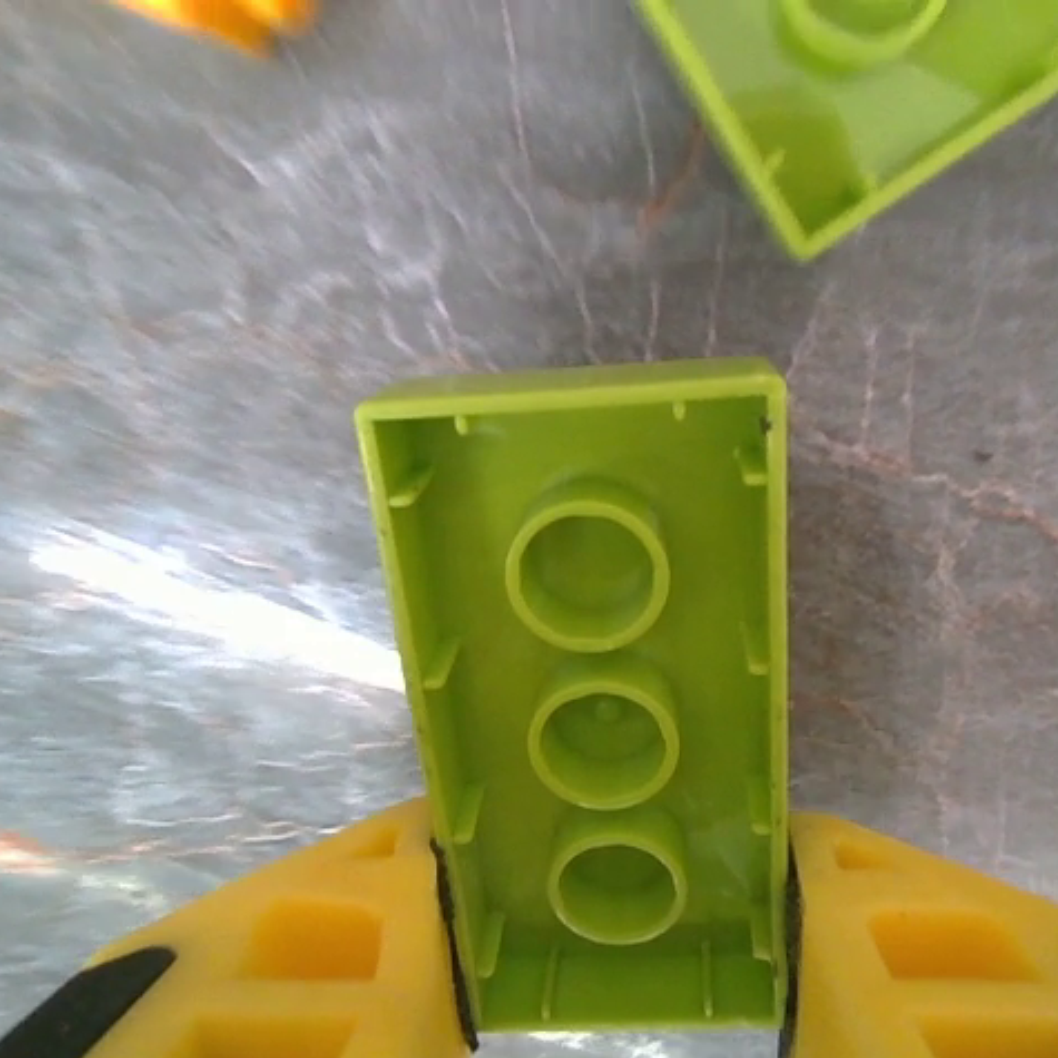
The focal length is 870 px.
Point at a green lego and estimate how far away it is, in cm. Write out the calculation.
Position in the image: (584, 517)
Edges: (411, 699), (785, 692)
Apparent size = sqrt((785 - 411)^2 + (699 - 692)^2) = 374 px
Real size: about 3.1 cm
Distance from the camera = focal length * real size / apparent size = 870 * 3.1 / 374 = 7.2 cm
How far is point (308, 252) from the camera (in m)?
0.09
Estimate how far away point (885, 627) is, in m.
0.10
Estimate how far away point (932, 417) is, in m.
0.09
